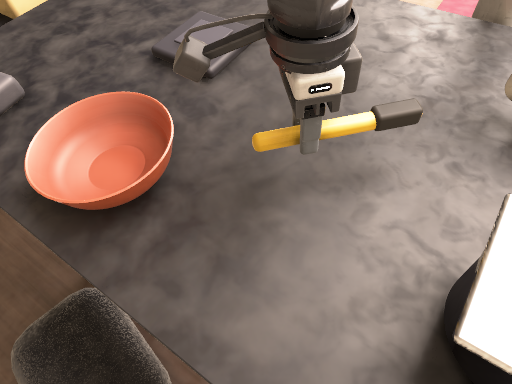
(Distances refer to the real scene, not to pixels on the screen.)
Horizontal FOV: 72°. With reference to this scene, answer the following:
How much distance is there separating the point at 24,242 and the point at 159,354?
0.683m

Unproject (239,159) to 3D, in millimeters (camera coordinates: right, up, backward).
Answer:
(-21, 41, -440)

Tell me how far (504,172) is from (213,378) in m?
0.382

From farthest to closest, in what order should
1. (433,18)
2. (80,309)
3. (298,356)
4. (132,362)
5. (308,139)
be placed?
(80,309) → (132,362) → (433,18) → (308,139) → (298,356)

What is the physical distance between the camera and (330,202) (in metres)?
0.394

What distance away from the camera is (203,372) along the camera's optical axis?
0.306m

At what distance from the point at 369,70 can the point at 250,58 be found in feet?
0.605

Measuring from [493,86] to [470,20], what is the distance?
0.539ft

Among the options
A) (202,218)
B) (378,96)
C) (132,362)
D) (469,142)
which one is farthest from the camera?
(132,362)

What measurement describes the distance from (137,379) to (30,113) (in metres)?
0.648

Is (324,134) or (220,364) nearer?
(220,364)

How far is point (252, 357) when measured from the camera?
1.016ft

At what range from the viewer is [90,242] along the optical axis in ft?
1.276

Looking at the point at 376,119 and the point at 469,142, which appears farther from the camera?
the point at 469,142

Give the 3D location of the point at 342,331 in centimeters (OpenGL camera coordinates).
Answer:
(7.8, -12.6, -31.6)

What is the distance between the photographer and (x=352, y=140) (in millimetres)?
443

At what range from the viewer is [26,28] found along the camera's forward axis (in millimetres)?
666

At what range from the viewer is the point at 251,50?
56.9 cm

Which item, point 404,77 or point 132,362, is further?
point 132,362

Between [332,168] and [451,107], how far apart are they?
191 millimetres

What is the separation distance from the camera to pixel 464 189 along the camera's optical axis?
390 millimetres

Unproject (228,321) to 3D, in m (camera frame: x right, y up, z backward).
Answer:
(-0.026, -0.122, -0.329)

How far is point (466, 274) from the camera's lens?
285mm
